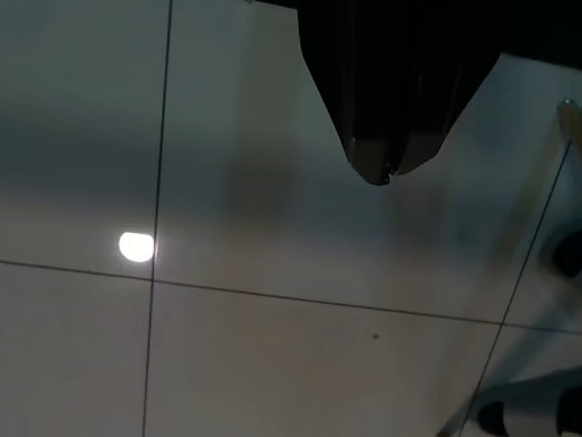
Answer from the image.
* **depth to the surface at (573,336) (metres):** 0.828
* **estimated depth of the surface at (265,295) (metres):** 0.802
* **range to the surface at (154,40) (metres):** 0.657
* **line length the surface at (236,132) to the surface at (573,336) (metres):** 0.642
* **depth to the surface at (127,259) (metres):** 0.781
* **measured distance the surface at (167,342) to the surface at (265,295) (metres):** 0.177
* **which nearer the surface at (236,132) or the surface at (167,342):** surface at (236,132)
